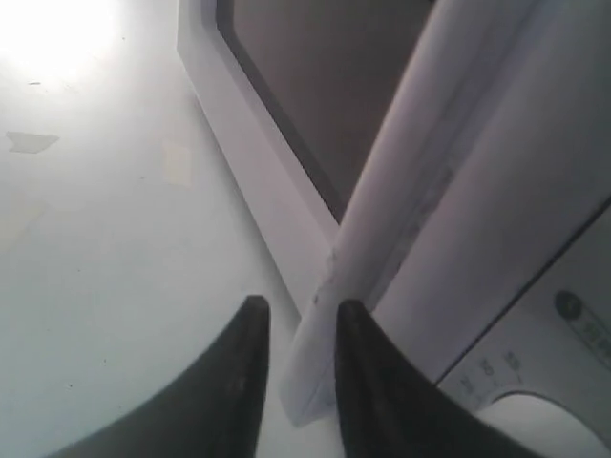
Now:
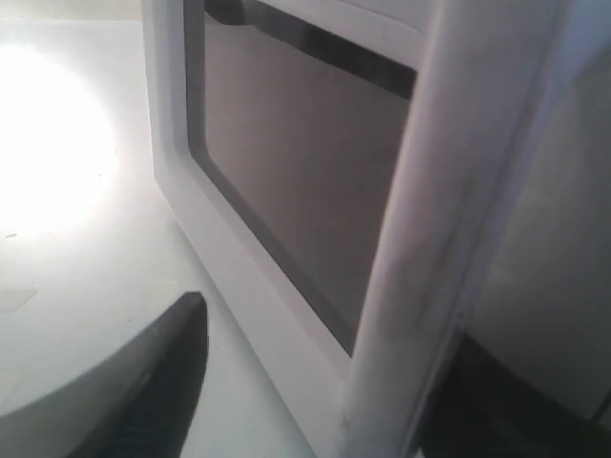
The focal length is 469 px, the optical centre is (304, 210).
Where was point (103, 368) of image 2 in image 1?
on the gripper
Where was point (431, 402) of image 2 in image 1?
moved
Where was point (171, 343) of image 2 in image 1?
on the gripper
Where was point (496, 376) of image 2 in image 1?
on the gripper
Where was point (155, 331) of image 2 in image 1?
on the gripper
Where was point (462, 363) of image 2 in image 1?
on the gripper
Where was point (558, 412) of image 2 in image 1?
on the gripper
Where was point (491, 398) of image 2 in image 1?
on the gripper
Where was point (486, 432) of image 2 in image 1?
on the gripper
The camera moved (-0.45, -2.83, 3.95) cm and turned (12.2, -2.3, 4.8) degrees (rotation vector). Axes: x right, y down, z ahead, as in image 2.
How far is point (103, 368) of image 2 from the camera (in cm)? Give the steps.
In image 1: it moves with the camera, so can't triangulate
Depth by eye ≈ 8.1 cm
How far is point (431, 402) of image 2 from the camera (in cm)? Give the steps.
In image 1: it moved, so can't triangulate
Depth by eye ≈ 10.1 cm
